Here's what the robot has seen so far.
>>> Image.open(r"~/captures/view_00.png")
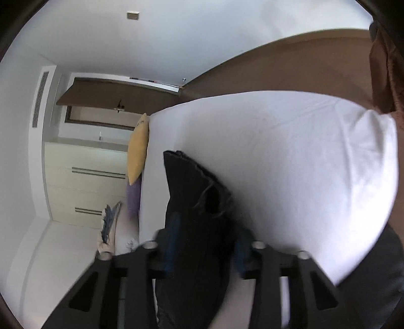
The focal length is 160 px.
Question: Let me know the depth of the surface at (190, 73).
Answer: 6.1 ft

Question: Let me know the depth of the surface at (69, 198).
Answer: 6.8 ft

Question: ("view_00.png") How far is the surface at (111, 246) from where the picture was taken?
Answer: 3.3 ft

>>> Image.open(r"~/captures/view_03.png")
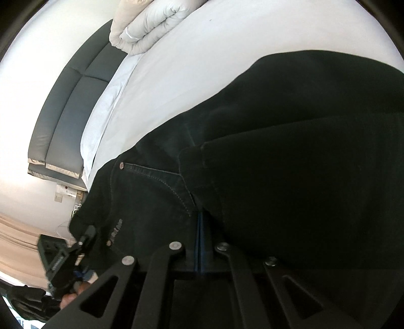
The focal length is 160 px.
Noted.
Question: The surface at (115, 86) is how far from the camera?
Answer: 2.7 ft

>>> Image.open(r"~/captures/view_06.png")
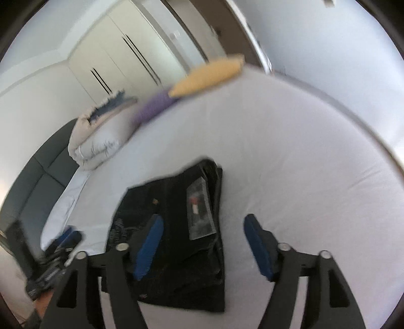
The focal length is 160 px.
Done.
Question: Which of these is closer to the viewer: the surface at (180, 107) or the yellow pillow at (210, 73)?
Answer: the yellow pillow at (210, 73)

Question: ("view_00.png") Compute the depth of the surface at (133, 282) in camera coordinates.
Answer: 0.2 ft

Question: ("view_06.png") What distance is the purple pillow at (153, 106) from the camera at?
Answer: 3.0 ft

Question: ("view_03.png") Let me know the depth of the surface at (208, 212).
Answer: 0.4 ft

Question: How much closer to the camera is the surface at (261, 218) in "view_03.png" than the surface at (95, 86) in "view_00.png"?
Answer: 6.1 ft

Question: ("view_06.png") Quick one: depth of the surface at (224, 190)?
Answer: 0.8 ft

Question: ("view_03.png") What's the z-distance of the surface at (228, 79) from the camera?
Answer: 0.5 ft

